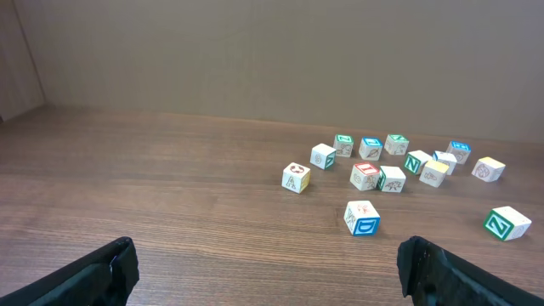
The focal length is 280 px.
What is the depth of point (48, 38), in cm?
56.9
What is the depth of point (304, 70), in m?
0.57
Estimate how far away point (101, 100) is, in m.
0.63
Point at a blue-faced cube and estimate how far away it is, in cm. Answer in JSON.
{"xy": [371, 147], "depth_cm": 49.2}
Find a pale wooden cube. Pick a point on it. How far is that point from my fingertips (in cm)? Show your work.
Where the fingertips would meet: at (270, 251), depth ≈ 9.5 cm
Pale wooden cube: at (488, 170), depth ≈ 46.1 cm
Ahead = object depth − fingertip depth = 46.1 − 9.5 = 36.6 cm
Right of the fingertips ≈ 36.4 cm
Down from the fingertips ≈ -0.5 cm
Total distance = √(ahead² + right² + down²) = √(36.6² + 36.4² + (-0.5)²) = 51.6 cm
